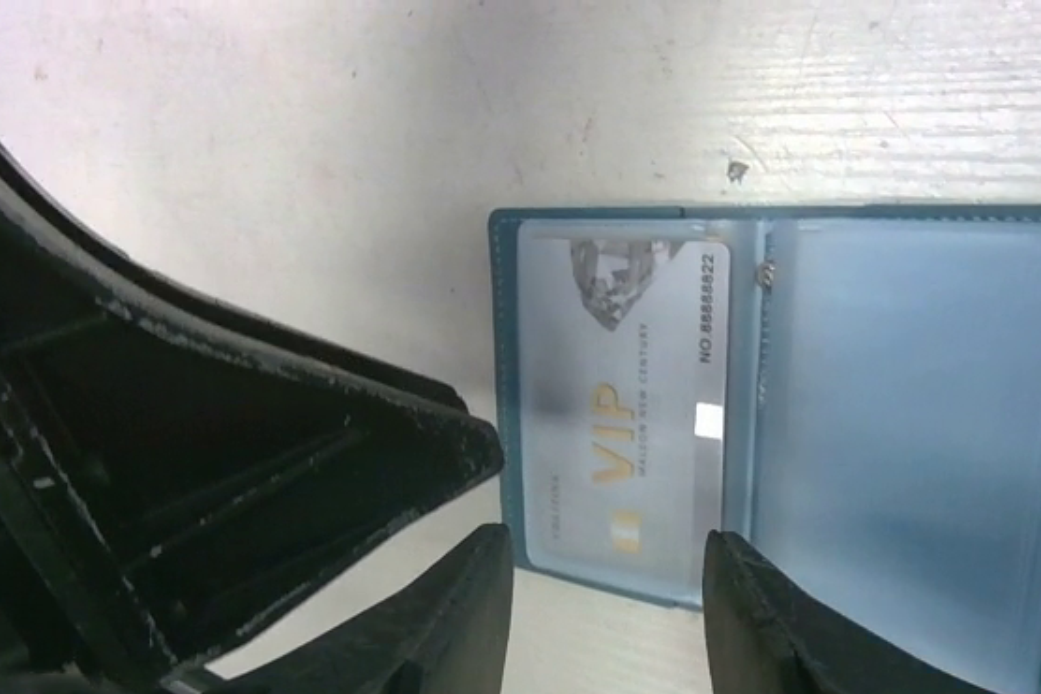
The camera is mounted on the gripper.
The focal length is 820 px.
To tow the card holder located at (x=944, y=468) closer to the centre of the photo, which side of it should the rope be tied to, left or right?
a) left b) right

a) left

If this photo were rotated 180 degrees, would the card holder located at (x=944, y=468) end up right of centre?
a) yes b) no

b) no

